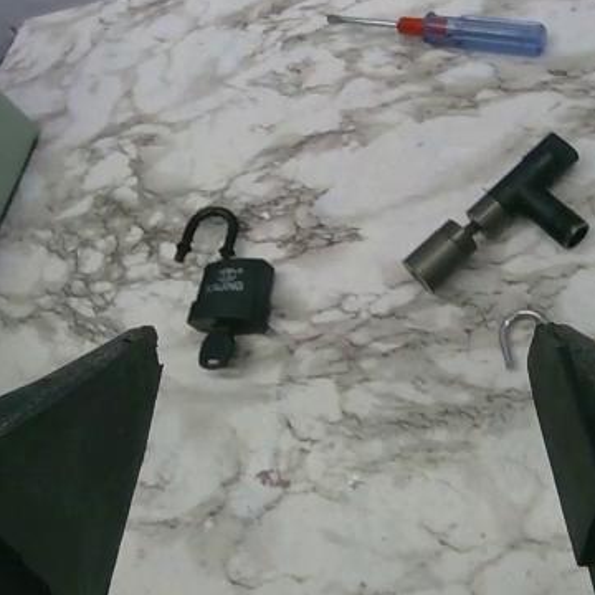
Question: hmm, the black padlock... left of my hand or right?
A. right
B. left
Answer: B

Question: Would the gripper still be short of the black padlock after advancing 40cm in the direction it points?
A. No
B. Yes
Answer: A

